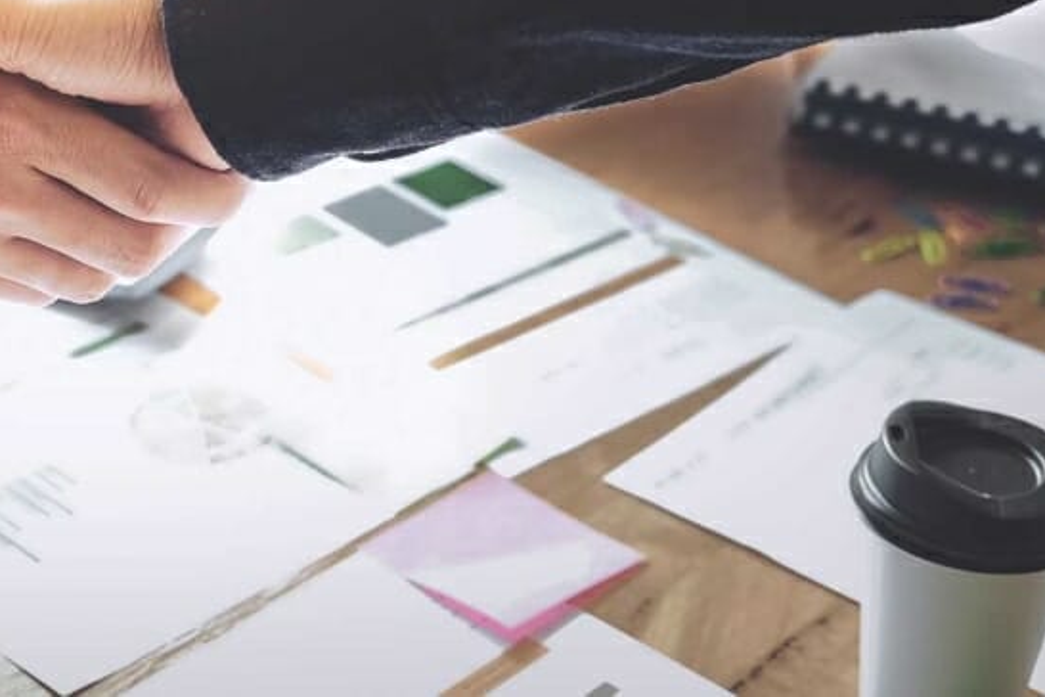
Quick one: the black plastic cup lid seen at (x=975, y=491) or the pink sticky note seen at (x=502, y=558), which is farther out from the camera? I'd go with the pink sticky note.
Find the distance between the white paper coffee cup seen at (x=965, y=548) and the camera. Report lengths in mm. Roughly 849 mm.
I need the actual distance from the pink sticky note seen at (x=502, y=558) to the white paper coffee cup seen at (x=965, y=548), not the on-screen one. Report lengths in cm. The distance is about 19.2 cm.
